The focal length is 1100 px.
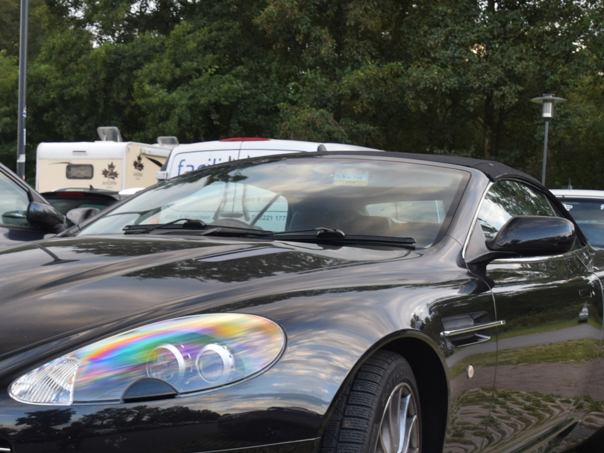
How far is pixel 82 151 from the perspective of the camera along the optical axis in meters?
18.4

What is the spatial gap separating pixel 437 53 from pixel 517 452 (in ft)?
91.6

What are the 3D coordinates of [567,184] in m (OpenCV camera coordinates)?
(8.87, -1.39, 38.19)

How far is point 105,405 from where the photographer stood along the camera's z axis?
2.47 metres

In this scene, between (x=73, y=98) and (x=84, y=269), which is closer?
(x=84, y=269)

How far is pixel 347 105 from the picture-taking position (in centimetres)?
3155

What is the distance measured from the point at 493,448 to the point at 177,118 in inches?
1132

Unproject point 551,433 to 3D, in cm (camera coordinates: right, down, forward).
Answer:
(101, 84, 456)

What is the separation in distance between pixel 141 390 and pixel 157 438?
0.12m

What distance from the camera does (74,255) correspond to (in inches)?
134

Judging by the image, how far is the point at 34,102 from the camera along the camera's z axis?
37055mm

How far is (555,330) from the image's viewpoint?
14.5ft

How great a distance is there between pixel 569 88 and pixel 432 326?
30.1m

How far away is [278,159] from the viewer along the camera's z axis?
457 cm

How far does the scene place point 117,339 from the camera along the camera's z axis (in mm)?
2605

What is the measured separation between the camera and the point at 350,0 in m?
31.6

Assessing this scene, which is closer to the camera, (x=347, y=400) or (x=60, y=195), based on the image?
(x=347, y=400)

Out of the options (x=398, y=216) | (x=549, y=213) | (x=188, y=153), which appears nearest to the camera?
(x=398, y=216)

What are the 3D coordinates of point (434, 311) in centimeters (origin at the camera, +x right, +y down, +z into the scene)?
(40, 26, 337)

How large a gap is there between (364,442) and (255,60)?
3117 centimetres

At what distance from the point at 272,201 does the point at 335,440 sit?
1.39 metres

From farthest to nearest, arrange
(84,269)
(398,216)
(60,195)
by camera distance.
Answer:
(60,195), (398,216), (84,269)

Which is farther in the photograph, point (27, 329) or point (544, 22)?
point (544, 22)
